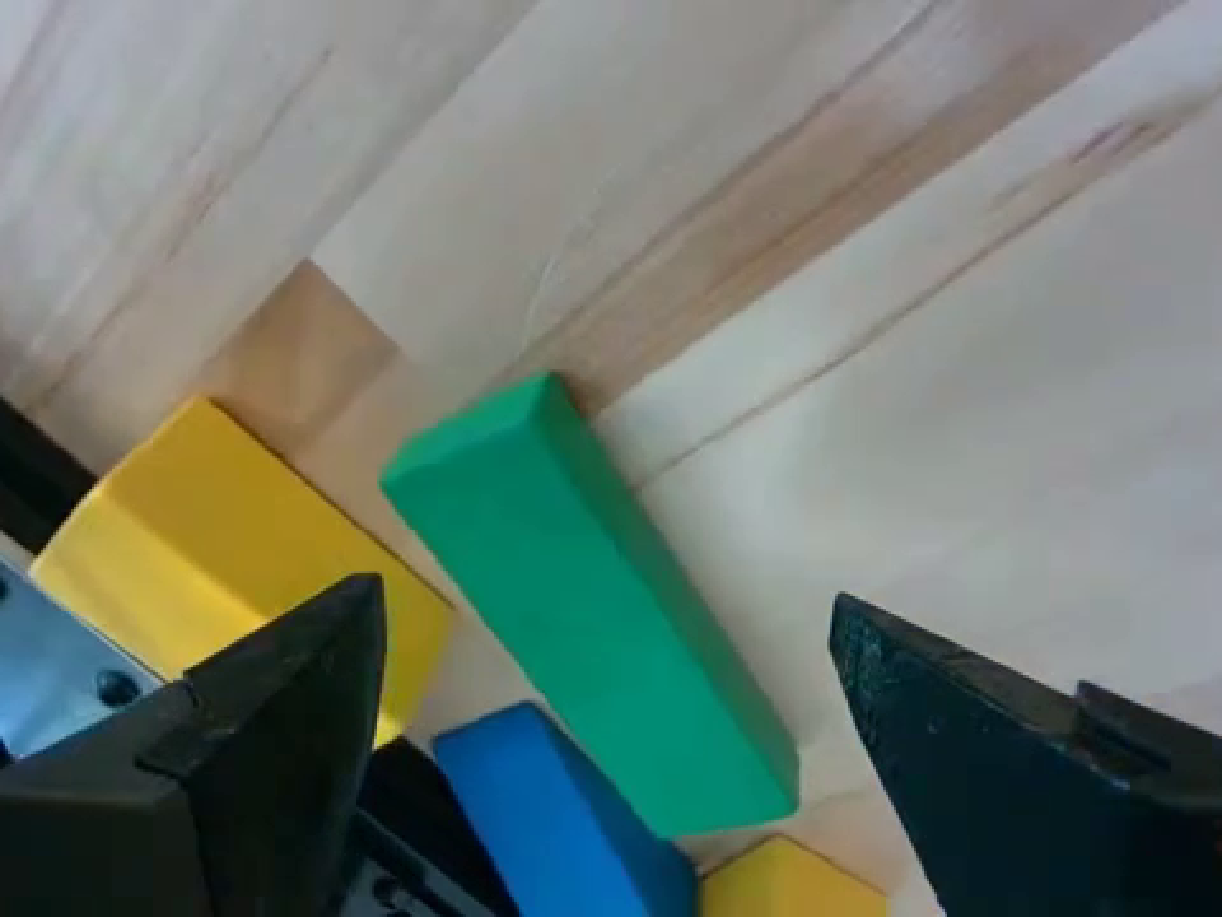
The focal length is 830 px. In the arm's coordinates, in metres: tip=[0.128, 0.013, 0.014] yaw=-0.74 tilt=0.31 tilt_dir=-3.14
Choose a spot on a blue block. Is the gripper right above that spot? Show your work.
Blue block: pixel (584, 864)
Spot straight below the gripper: (617, 546)
Offset right in the picture ≈ -0.003 m
Offset up in the picture ≈ -0.083 m
Picture right, in the arm's axes = (cos(yaw), sin(yaw)) = (cos(-0.74), sin(-0.74)) = (0.738, -0.674)
Picture up, in the arm's axes = (-sin(yaw), cos(yaw)) = (0.674, 0.738)
Move = offset right × picture right + offset up × picture up = -0.003 × (0.738, -0.674) + (-0.083) × (0.674, 0.738) = (-0.058, -0.059) m
Goal = tip + move = (0.128, 0.013) + (-0.058, -0.059) = (0.070, -0.046) m
Length of the move = √((-0.058)² + (-0.059)²) = 0.083 m
Lined up (within 0.02 m)? 0.083 ≥ 0.02, so no
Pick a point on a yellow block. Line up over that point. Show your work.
Yellow block: pixel (199, 543)
Spot straight below the gripper: (617, 546)
Offset right in the picture ≈ -0.063 m
Offset up in the picture ≈ -0.004 m
Picture right, in the arm's axes = (cos(yaw), sin(yaw)) = (cos(-0.74), sin(-0.74)) = (0.738, -0.674)
Picture up, in the arm's axes = (-sin(yaw), cos(yaw)) = (0.674, 0.738)
Move = offset right × picture right + offset up × picture up = -0.063 × (0.738, -0.674) + (-0.004) × (0.674, 0.738) = (-0.049, 0.040) m
Goal = tip + move = (0.128, 0.013) + (-0.049, 0.040) = (0.079, 0.053) m
Length of the move = √((-0.049)² + 0.040²) = 0.063 m
Lined up already (within 0.02 m)? 0.063 ≥ 0.02, so no
